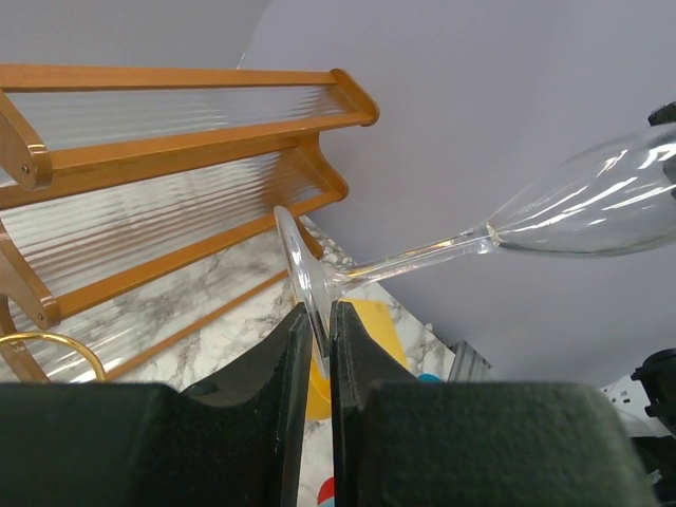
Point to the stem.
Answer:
[423, 254]

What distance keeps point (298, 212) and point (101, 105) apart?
304mm

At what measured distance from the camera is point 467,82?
68.9 centimetres

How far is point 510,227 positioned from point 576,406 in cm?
17.0

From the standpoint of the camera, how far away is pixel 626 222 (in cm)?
18.7

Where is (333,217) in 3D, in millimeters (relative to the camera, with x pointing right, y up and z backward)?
(-19, 93, -921)

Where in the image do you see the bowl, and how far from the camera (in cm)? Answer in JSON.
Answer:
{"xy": [602, 201], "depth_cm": 18.8}

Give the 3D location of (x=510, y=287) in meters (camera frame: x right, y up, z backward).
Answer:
(0.338, -0.057, -0.826)

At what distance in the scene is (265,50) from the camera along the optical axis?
0.808 m

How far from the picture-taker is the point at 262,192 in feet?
2.656

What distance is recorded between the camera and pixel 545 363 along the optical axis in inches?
34.36

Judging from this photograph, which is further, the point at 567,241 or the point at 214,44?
the point at 214,44

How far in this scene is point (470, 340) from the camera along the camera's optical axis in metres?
0.924

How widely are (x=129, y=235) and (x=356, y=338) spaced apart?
0.614 metres

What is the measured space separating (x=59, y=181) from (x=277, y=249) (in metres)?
0.397

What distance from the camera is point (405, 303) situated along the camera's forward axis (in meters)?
0.948

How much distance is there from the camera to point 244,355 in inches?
3.72

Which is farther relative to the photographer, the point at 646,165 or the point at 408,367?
the point at 408,367

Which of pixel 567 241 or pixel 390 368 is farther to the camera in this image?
pixel 567 241
